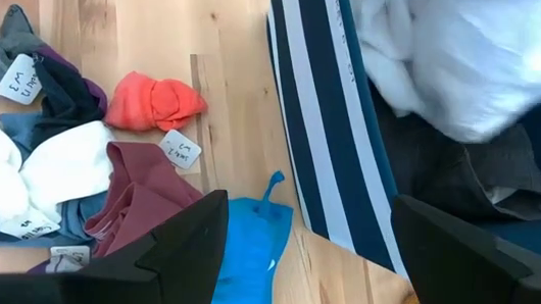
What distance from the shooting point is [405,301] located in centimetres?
47.3

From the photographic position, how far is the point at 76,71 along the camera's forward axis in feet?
1.24

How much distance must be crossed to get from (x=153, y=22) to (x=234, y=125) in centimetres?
17.9

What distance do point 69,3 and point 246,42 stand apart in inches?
9.19

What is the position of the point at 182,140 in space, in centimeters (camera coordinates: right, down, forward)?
(-11.1, -1.5, 42.0)

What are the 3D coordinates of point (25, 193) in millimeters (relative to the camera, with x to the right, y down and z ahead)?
(-256, 43, 350)

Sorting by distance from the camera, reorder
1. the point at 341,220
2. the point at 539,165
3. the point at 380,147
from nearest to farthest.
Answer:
1. the point at 380,147
2. the point at 341,220
3. the point at 539,165

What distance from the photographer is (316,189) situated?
1.245 feet

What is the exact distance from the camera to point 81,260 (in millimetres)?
365

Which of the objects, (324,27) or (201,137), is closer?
(324,27)

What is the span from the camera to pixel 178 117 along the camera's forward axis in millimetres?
411

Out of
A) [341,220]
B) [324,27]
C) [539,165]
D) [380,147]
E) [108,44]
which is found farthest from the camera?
[108,44]

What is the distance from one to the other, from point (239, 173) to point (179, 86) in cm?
13.7

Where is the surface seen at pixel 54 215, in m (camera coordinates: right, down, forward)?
(-0.226, 0.067, 0.350)

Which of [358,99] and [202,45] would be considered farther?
[202,45]

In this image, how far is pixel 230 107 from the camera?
0.46 meters

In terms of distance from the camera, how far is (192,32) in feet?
1.53

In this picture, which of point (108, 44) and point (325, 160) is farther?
point (108, 44)

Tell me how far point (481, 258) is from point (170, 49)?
0.46 m

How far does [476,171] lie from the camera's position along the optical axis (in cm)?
35.9

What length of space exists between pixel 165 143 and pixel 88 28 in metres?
0.18

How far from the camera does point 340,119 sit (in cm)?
27.1
